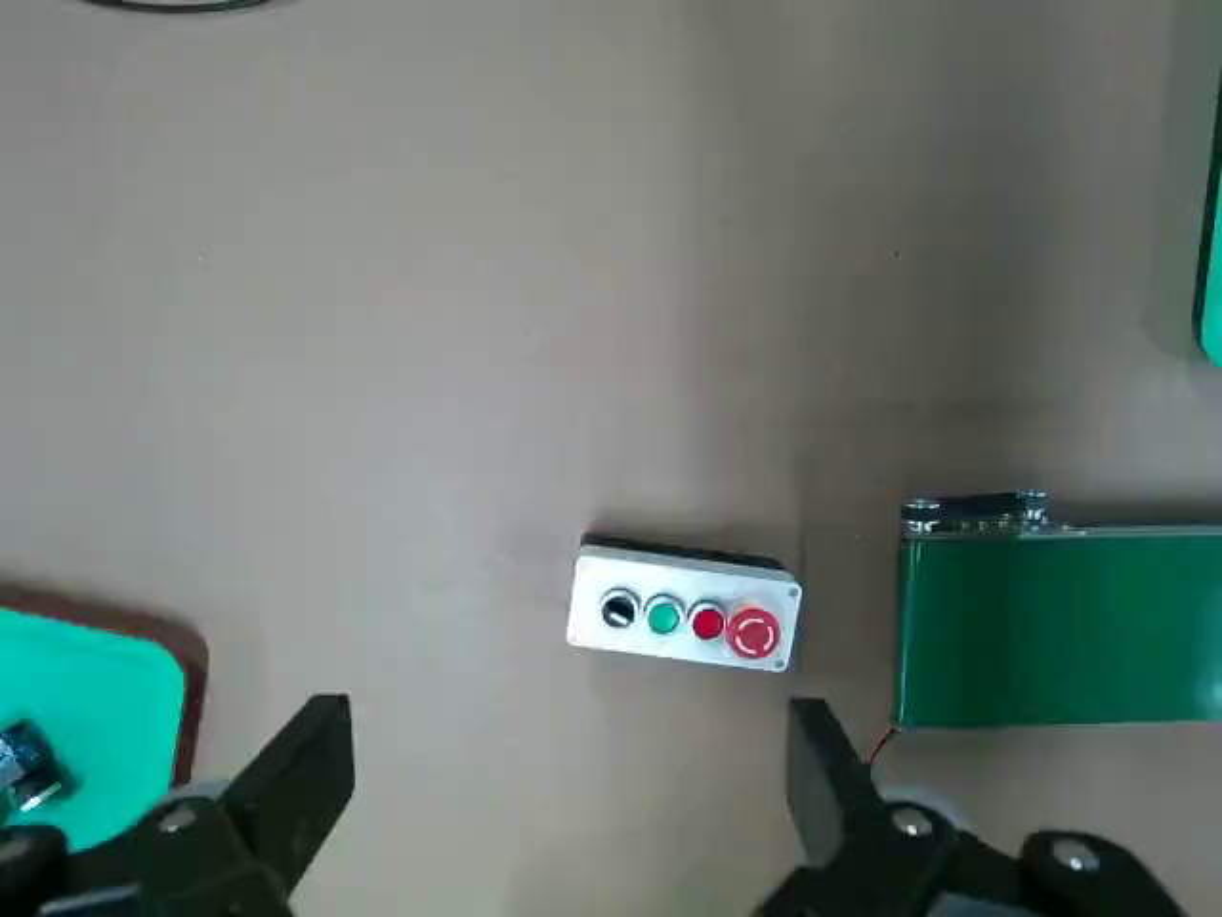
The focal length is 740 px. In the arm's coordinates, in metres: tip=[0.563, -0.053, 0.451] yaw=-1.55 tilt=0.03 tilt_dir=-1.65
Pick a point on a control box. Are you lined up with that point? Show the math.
Control box: pixel (682, 618)
Where the gripper would land: (597, 459)
Error right in the image ≈ 0.064 m
Error up in the image ≈ -0.110 m
Image right, in the arm's axes = (cos(yaw), sin(yaw)) = (cos(-1.55), sin(-1.55)) = (0.021, -1.000)
Image up, in the arm's axes = (-sin(yaw), cos(yaw)) = (1.000, 0.021)
Move = error right × image right + error up × image up = 0.064 × (0.021, -1.000) + (-0.110) × (1.000, 0.021) = (-0.109, -0.066) m
Goal = tip + move = (0.563, -0.053) + (-0.109, -0.066) = (0.454, -0.119) m
Distance to move = √((-0.109)² + (-0.066)²) = 0.127 m
Lined up (within 0.02 m)? 0.127 ≥ 0.02, so no
